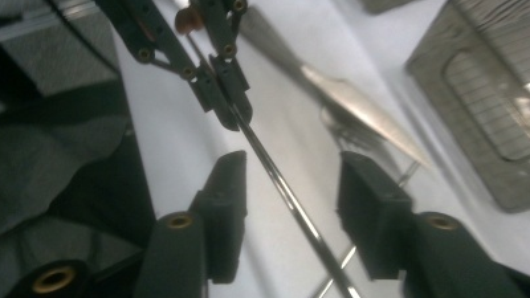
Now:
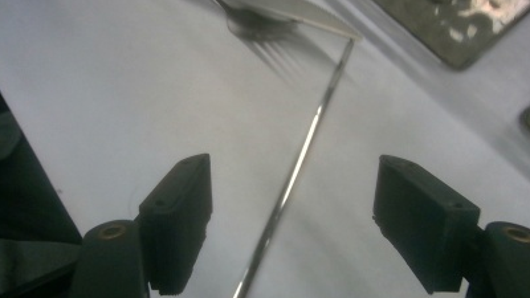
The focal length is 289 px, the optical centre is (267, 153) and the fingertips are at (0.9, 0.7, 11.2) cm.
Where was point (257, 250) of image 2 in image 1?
out of view
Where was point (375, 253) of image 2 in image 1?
out of view
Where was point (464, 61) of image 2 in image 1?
[514, 206]
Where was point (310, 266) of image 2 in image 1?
out of view
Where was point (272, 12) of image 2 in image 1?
[362, 118]
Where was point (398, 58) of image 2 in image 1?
[456, 186]
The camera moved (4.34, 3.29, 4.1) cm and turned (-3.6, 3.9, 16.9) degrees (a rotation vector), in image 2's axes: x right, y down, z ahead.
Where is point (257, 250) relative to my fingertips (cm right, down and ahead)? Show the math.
Match in image 1: out of view, so can't triangulate
Depth by eye ≈ 16.1 cm
Right of the camera = (x - centre x) × depth / focal length = (257 - 267) × 16.1 / 289 = -0.6 cm
Down from the camera = (y - centre y) × depth / focal length = (250 - 153) × 16.1 / 289 = 5.4 cm
Offset = (right, down, depth) - fingertips = (-0.6, 5.4, 16.1) - (0.9, 0.7, 11.2) = (-1.5, 4.7, 4.9) cm
Between the fingers? no
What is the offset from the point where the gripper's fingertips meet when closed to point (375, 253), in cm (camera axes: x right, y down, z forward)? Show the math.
Match in image 1: out of view, so can't triangulate
Depth by eye ≈ 15.9 cm
Right of the camera = (x - centre x) × depth / focal length = (375 - 267) × 15.9 / 289 = 5.9 cm
Down from the camera = (y - centre y) × depth / focal length = (253 - 153) × 15.9 / 289 = 5.5 cm
Offset = (right, down, depth) - fingertips = (5.9, 5.5, 15.9) - (0.9, 0.7, 11.2) = (5.0, 4.8, 4.7) cm
Between the fingers? no
